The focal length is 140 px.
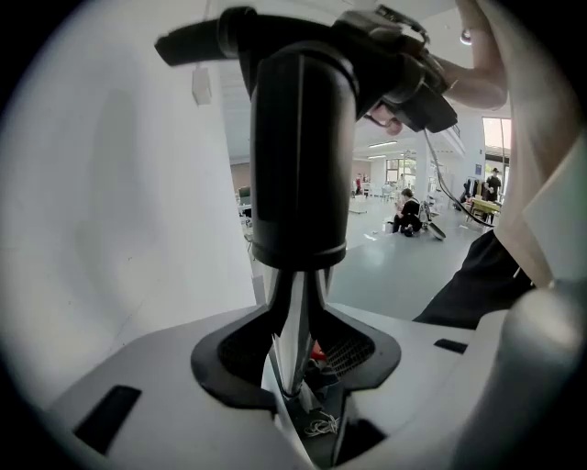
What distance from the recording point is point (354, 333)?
68 millimetres
